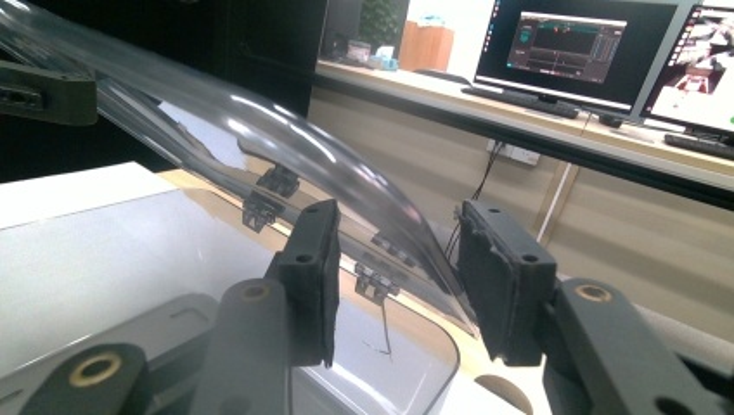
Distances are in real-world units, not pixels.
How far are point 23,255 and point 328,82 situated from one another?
109.5 centimetres

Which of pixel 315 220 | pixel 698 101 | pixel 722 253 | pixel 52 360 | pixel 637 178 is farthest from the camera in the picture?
pixel 698 101

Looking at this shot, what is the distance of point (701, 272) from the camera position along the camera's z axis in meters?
1.093

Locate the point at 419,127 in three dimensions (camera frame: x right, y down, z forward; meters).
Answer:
(0.202, -0.301, 1.424)

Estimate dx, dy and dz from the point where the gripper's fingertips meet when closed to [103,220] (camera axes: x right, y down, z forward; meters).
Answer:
(-0.181, 0.002, 0.132)

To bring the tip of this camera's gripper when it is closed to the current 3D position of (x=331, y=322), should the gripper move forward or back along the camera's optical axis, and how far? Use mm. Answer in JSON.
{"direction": "back", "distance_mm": 33}

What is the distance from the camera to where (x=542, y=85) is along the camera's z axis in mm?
1488

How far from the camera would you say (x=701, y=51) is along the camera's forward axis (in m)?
1.180

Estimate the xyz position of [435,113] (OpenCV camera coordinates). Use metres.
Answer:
(0.188, -0.254, 1.023)

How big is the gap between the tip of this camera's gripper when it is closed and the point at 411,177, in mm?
1411

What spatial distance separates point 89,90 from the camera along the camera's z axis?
0.180 m

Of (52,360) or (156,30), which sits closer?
(52,360)

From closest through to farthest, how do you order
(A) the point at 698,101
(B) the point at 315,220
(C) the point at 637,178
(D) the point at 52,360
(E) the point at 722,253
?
(B) the point at 315,220, (D) the point at 52,360, (C) the point at 637,178, (E) the point at 722,253, (A) the point at 698,101

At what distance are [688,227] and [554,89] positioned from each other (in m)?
0.678

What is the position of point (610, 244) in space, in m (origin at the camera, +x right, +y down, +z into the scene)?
(0.789, 0.123, 1.209)

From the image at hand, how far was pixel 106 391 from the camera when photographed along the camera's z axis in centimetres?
4.9

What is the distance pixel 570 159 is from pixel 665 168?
183mm

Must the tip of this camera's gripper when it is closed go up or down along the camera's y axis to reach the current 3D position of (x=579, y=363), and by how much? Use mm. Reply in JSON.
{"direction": "down", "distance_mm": 17}

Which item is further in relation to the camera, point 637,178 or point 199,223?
point 637,178

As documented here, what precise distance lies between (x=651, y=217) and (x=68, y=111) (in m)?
1.378

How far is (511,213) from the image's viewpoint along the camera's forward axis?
1340mm

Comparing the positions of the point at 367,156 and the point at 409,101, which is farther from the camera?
the point at 367,156

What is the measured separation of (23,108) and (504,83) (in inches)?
64.80

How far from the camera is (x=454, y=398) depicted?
0.270 m

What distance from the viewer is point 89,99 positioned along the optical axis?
18.1 centimetres

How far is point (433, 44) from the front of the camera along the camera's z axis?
199.3cm

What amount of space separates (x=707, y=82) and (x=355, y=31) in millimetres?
1544
